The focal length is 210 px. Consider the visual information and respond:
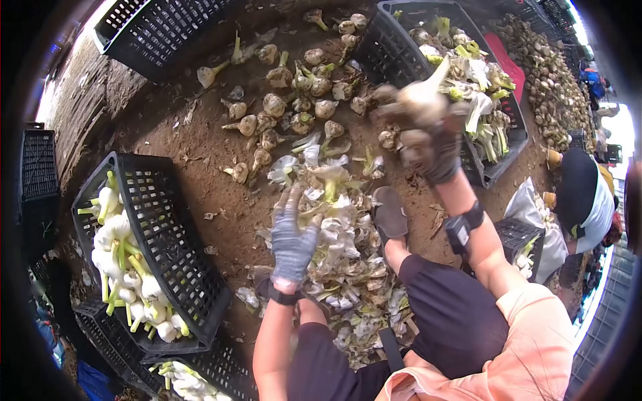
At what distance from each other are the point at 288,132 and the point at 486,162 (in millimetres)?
500

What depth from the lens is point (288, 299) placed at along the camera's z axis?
0.316 meters

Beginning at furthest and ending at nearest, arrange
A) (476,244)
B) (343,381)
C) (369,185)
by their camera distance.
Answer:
(369,185), (476,244), (343,381)

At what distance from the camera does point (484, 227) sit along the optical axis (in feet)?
0.908

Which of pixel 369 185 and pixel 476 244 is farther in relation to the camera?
pixel 369 185

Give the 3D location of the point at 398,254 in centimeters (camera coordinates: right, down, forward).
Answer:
(17.0, 12.2, 46.8)

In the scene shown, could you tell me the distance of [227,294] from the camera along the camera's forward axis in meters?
0.460

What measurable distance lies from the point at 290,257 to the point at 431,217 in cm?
46.7

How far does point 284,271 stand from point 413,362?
0.344m

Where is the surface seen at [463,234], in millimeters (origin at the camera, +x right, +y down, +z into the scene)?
(215, 49, 274)

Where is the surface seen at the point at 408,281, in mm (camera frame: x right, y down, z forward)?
(157, 151, 361)

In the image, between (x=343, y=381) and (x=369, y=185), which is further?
(x=369, y=185)

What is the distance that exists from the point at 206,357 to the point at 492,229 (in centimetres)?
76.4

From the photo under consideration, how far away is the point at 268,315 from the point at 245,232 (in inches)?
9.81

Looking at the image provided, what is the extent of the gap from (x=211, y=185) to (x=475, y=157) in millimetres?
614

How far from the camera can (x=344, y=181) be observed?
47.3cm

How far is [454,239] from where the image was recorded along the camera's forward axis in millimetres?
276

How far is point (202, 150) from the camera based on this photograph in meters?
0.459

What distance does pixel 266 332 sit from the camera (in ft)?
0.990

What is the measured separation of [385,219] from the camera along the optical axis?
0.504m

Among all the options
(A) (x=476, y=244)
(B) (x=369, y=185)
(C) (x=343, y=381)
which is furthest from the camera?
(B) (x=369, y=185)

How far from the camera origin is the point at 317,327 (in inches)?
16.61
